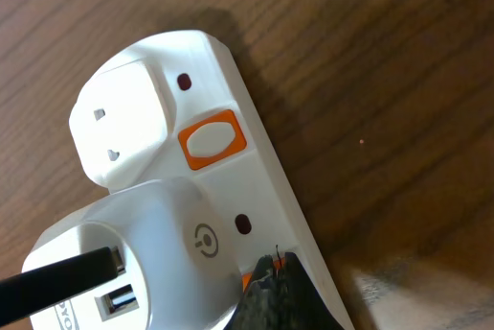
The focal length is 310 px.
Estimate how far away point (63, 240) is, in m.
0.089
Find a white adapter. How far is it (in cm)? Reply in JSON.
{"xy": [174, 291], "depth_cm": 7.7}
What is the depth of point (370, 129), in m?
0.111
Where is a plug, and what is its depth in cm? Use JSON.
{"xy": [119, 126], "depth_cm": 12.0}
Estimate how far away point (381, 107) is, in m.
0.110
